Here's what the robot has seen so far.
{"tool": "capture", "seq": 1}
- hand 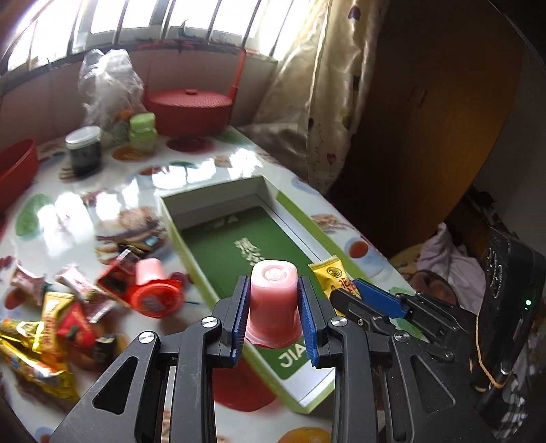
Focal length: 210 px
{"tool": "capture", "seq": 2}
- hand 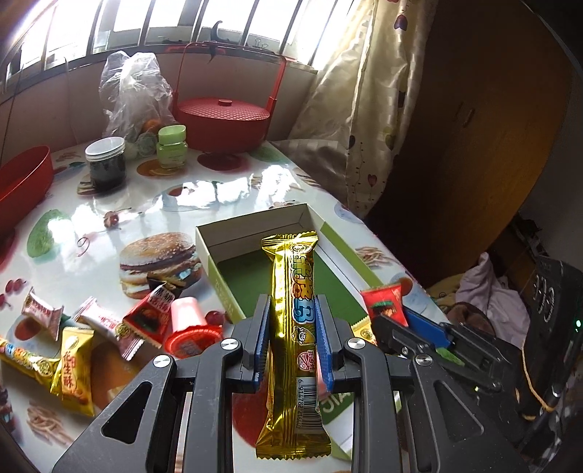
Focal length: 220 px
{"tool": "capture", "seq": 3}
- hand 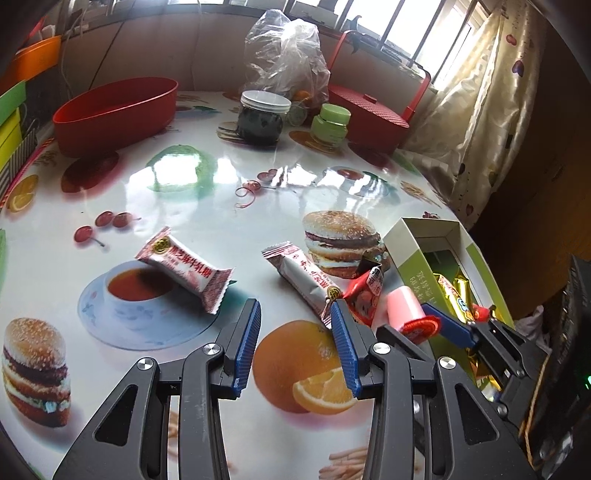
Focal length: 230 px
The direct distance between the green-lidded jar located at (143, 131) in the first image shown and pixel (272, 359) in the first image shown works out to 39.2 centimeters.
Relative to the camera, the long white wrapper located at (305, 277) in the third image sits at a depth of 15.7 centimeters.
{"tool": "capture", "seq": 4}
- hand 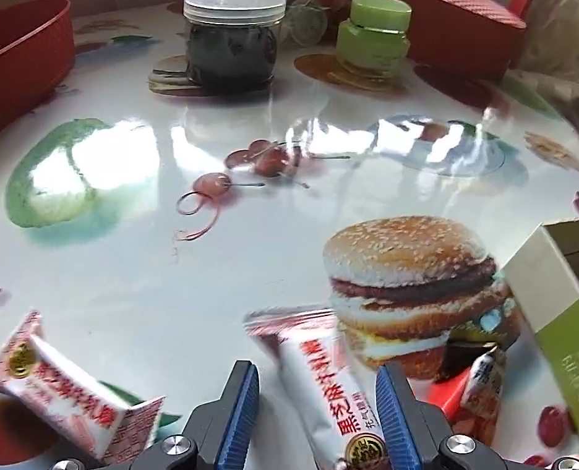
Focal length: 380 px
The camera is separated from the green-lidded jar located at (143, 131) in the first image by 29.5 centimeters.
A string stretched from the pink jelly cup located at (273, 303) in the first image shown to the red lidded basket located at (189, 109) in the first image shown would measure 41.3 centimeters.
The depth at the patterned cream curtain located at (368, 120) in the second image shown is 58.6 centimeters.
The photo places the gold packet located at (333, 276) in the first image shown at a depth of 17.5 centimeters.
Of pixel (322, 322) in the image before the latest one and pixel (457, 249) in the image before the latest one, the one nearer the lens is pixel (322, 322) in the image before the latest one.
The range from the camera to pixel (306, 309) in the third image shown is 16.1 centimeters.
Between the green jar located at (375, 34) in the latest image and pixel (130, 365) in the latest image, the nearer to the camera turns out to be pixel (130, 365) in the latest image.
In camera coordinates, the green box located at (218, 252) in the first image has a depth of 22.0 centimeters.
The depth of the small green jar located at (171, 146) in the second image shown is 30.2 centimeters.
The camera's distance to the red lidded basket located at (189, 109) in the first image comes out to 35.4 centimeters.
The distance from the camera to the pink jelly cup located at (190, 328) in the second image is 13.3 centimeters.
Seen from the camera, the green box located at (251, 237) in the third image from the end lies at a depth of 26.4 centimeters.
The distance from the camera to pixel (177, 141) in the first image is 37.5 centimeters.
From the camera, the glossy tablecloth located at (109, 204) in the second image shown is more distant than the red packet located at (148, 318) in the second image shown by 8.2 centimeters.
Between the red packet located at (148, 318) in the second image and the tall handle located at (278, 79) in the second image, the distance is 52.2 centimeters.
